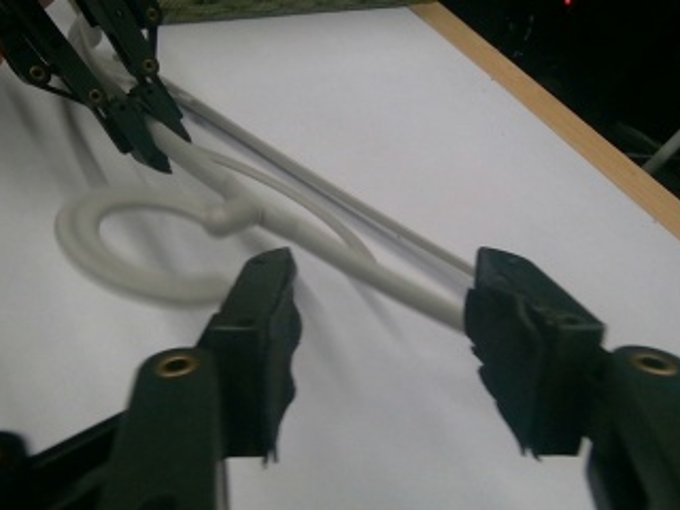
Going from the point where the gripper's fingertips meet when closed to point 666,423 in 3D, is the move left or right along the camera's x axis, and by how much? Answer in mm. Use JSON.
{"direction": "right", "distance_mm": 30}

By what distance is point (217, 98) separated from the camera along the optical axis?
1.078 ft

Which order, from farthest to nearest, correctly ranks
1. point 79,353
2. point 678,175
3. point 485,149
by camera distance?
point 678,175, point 485,149, point 79,353

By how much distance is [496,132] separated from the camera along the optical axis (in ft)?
1.311

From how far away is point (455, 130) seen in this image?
38.5 centimetres

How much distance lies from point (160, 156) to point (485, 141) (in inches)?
10.56

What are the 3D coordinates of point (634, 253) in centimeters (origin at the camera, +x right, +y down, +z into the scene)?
(22.5, -0.1, 35.0)

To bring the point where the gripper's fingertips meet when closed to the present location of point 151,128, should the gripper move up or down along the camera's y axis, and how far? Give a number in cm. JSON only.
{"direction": "up", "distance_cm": 6.7}

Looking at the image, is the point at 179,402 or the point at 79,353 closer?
the point at 179,402

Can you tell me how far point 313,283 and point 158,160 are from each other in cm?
10.2

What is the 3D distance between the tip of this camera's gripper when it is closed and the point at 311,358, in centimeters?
12.9

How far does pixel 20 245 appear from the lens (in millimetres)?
225

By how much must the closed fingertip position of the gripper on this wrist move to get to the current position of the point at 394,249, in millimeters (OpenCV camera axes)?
(24, -10, 176)

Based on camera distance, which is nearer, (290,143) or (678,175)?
(290,143)

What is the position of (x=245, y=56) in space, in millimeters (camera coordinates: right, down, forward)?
(-75, -159, 369)

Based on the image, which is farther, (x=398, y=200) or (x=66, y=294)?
(x=398, y=200)

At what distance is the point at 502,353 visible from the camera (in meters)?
0.085

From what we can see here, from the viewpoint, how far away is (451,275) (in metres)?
0.288

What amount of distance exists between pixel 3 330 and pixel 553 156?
0.408 meters

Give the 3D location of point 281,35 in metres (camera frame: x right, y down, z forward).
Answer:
(-0.051, -0.192, 0.401)

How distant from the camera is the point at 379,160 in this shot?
1.102 ft

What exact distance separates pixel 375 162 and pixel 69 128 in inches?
7.71

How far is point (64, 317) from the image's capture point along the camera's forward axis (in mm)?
210

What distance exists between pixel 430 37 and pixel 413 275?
31.0cm

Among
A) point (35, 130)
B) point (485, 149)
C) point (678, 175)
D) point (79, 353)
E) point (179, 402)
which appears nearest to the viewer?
point (179, 402)

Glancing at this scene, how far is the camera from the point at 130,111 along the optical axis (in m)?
0.212
